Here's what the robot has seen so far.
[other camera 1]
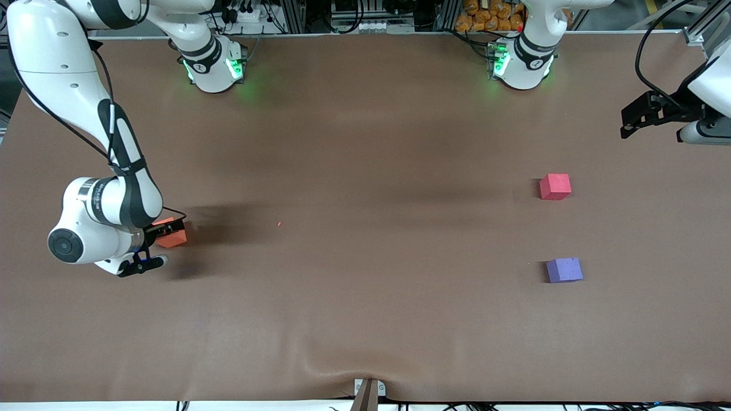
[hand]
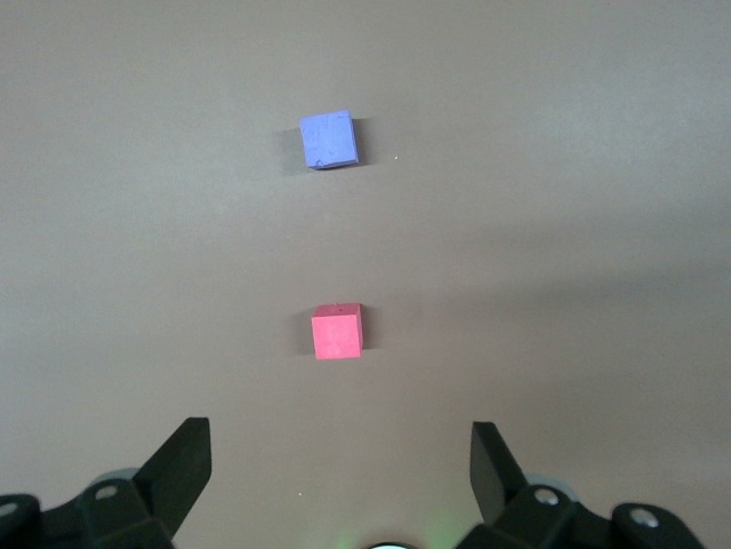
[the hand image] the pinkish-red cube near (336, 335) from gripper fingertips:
42 centimeters
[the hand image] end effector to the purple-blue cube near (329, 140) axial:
39 centimeters
